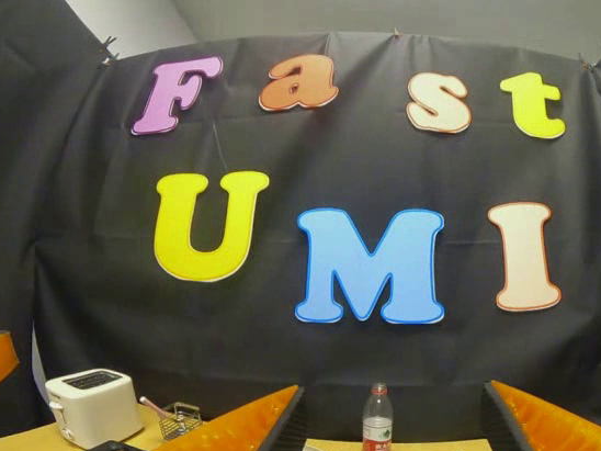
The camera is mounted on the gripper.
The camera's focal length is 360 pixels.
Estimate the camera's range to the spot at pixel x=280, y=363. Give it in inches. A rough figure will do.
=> 30
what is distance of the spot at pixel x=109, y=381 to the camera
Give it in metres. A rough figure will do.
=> 0.62
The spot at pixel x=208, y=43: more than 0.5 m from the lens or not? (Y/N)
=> Y
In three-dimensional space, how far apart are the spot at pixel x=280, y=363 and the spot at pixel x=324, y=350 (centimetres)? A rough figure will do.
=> 11
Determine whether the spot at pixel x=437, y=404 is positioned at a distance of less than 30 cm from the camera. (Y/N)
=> N
